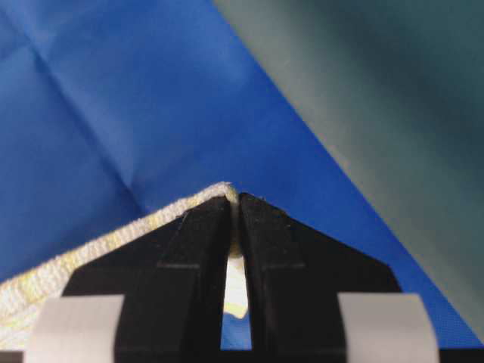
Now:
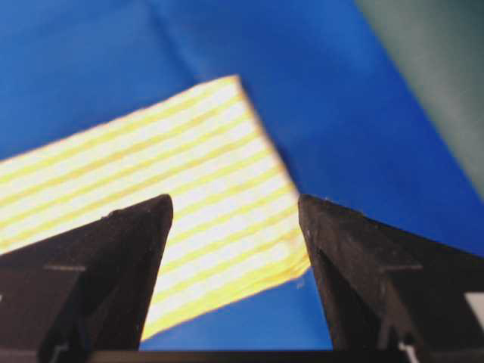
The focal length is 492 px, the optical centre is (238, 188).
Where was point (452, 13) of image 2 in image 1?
[298, 16]
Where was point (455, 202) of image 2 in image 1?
[324, 195]
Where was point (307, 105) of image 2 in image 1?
[175, 126]
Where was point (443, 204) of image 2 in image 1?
[313, 199]
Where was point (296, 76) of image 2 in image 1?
[162, 99]
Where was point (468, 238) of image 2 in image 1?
[340, 227]
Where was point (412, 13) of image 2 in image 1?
[262, 22]
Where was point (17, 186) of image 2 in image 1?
out of view
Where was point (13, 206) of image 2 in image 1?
out of view
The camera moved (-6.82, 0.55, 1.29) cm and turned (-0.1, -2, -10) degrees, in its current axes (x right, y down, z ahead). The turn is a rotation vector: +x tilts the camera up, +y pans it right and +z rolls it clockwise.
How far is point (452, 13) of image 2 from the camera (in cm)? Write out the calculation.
Match in image 1: (298, 16)
Lens distortion: small
With the camera's turn undone = (298, 16) rotated by (0.1, 2, 10) degrees = (345, 29)
Parallax in x = 345 - 452 = -107 px
Pixels from centre = 345 - 238 = 107 px
Depth = (focal length * move right - pixels from centre * move ahead) / parallax = (492 * (-6.82) - 107 * 1.29) / (-107) = (-3355.44 - 138.03) / (-107) = -3493.47 / (-107) = 32.6 cm
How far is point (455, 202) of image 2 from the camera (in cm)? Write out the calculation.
Match in image 1: (324, 195)
Lens distortion: small
With the camera's turn undone = (324, 195) rotated by (0.1, 2, 10) degrees = (339, 211)
Parallax in x = 339 - 455 = -116 px
Pixels from centre = 339 - 238 = 101 px
Depth = (focal length * move right - pixels from centre * move ahead) / parallax = (492 * (-6.82) - 101 * 1.29) / (-116) = (-3355.44 - 130.29) / (-116) = -3485.73 / (-116) = 30.0 cm
